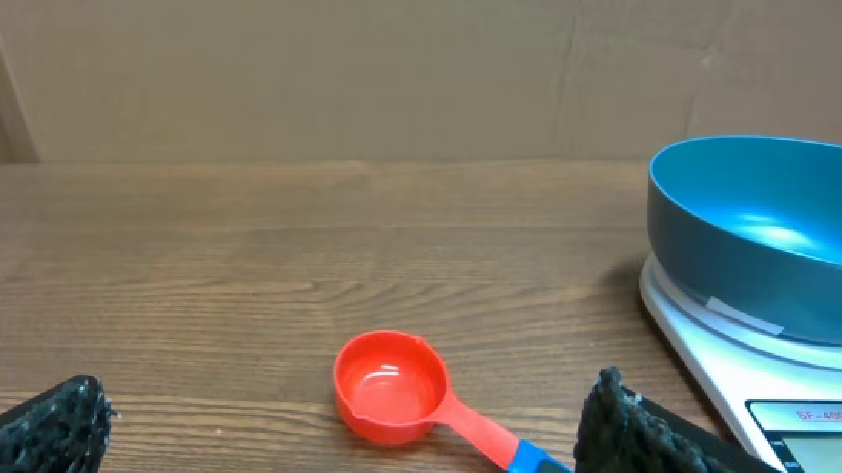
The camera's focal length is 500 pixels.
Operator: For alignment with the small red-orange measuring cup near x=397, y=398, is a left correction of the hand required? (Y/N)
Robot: N
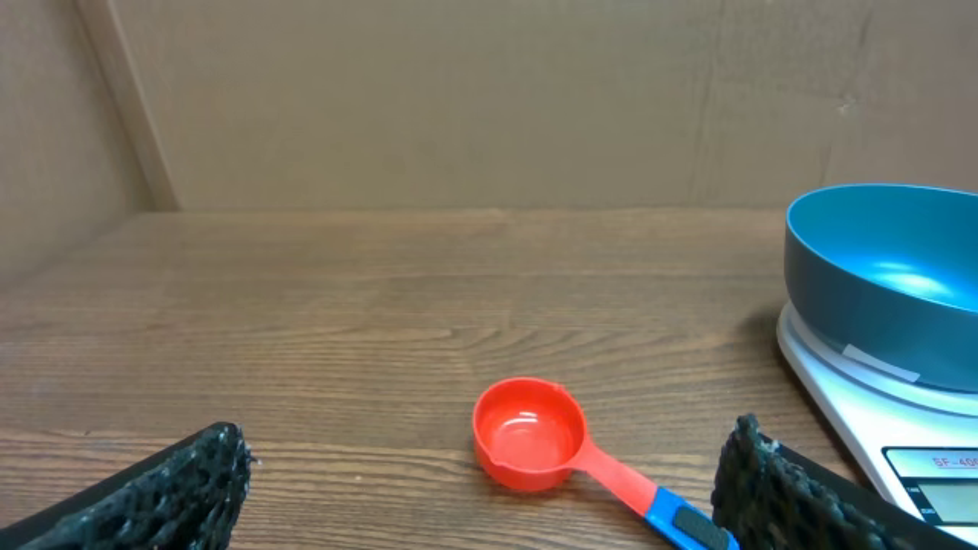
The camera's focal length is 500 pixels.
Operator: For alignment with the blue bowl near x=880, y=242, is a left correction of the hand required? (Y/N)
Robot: N
